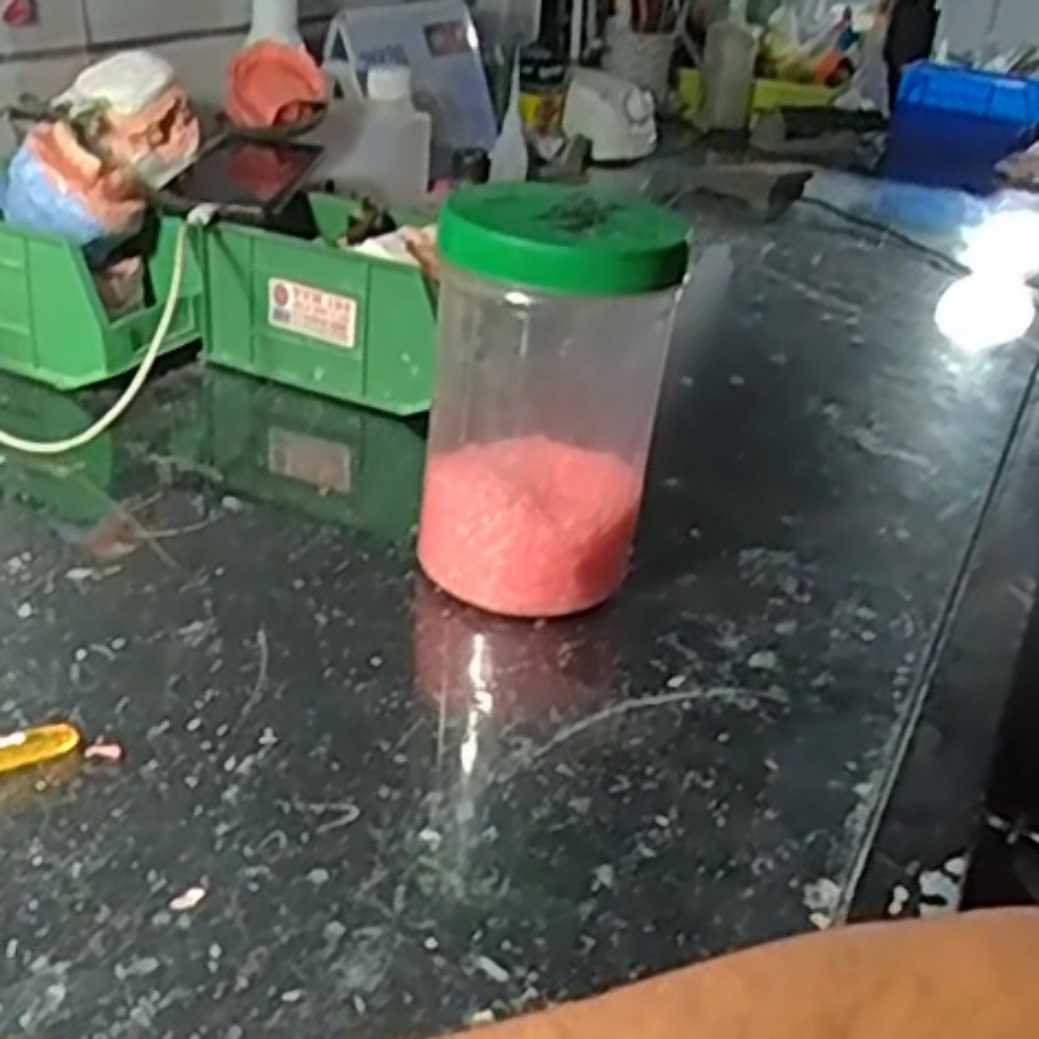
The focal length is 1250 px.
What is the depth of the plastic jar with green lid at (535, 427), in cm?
51.7
